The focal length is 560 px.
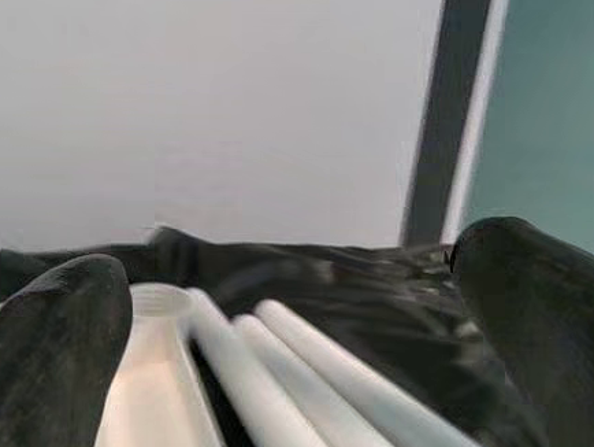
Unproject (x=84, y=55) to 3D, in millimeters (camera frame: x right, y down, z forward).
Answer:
(-219, -173, 553)

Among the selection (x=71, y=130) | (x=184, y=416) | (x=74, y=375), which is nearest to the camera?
(x=74, y=375)

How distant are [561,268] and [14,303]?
76mm

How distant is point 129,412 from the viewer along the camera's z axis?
0.979 ft

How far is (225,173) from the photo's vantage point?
663 millimetres

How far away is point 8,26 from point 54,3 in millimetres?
49

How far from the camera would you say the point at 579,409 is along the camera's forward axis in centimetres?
7.3

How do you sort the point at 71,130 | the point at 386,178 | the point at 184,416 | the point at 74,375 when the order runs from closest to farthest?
the point at 74,375
the point at 184,416
the point at 71,130
the point at 386,178

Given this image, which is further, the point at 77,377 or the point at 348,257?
the point at 348,257

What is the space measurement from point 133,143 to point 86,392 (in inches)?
21.99

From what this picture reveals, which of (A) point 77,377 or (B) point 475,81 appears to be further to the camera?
(B) point 475,81

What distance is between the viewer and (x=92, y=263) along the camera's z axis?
90mm

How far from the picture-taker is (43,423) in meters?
0.063

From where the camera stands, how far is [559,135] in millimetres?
884

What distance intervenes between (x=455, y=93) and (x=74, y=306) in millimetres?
773

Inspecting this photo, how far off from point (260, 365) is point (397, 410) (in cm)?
8.3

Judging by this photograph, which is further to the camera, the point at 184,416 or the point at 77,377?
the point at 184,416

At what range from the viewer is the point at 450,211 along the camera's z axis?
0.845 m

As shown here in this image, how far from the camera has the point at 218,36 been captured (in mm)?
611

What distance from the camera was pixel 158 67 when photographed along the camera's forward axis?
1.939 ft

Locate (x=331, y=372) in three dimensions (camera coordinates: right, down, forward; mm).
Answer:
(21, 92, 351)

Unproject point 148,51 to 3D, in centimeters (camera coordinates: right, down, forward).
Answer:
(-15.9, -18.4, 58.1)
